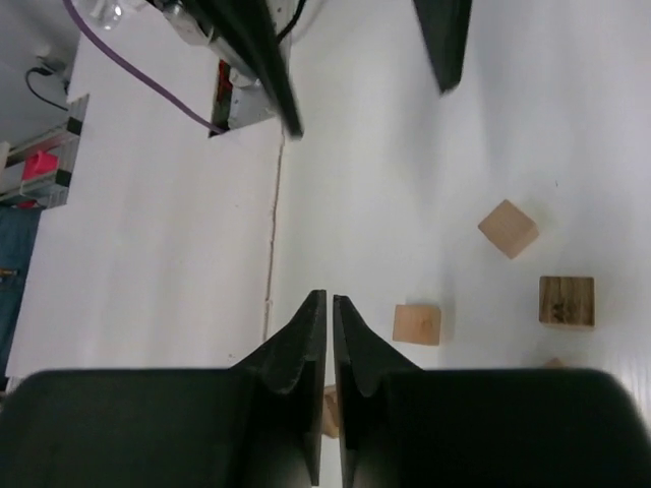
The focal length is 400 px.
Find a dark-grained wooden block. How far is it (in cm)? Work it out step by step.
Pixel: (566, 295)
Endpoints: (567, 277), (567, 328)
Span in the image = 328 − 277 = 51 px
Actual span ≈ 3.1 cm
Depth = focal length × actual span / span in the image = 400 × 3.1 / 51 = 24.3 cm
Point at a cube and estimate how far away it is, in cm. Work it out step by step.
Pixel: (507, 228)
Endpoints: (492, 211), (527, 246)
Span in the image = √((527 − 492)² + (246 − 211)²) = 49 px
Actual span ≈ 3.8 cm
Depth = focal length × actual span / span in the image = 400 × 3.8 / 49 = 31.0 cm
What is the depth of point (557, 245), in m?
0.301
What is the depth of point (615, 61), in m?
0.307
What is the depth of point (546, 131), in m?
0.323
